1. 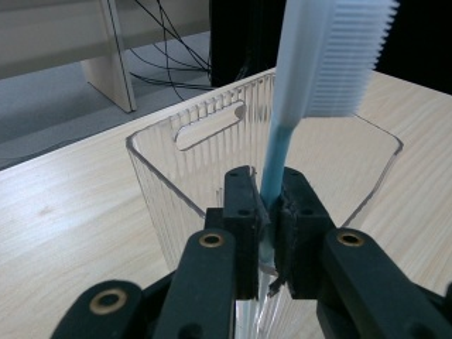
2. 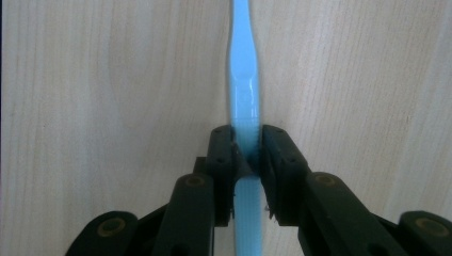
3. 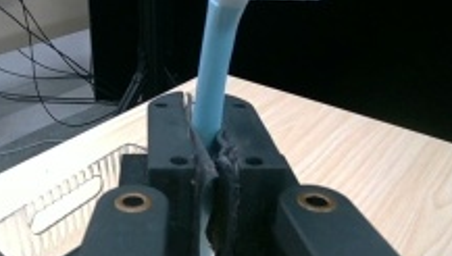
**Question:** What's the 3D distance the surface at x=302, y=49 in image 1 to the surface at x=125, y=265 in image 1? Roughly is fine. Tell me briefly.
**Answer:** About 196 millimeters, straight-line.

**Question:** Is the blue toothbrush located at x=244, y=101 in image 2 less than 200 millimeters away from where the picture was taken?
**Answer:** yes

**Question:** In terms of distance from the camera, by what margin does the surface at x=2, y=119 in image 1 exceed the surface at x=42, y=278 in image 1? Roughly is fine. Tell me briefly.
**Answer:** 1320 millimeters farther.

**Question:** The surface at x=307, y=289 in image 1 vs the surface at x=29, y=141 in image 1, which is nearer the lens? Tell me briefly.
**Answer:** The surface at x=307, y=289 in image 1, it seems.

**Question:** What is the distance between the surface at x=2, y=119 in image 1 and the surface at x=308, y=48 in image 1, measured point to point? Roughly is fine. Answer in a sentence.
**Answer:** They're about 1847 millimeters apart.

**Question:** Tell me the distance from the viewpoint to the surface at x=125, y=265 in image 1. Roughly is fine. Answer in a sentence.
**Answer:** I'd say 216 millimeters.

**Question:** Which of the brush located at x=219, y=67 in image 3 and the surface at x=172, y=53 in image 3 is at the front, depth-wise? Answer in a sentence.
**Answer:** The nearer one is the brush located at x=219, y=67 in image 3.

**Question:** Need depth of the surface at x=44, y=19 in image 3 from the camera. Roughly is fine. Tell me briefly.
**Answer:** Somewhere near 1524 millimeters.

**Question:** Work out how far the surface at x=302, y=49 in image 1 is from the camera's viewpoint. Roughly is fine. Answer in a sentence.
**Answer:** It's roughly 68 millimeters from the lens.

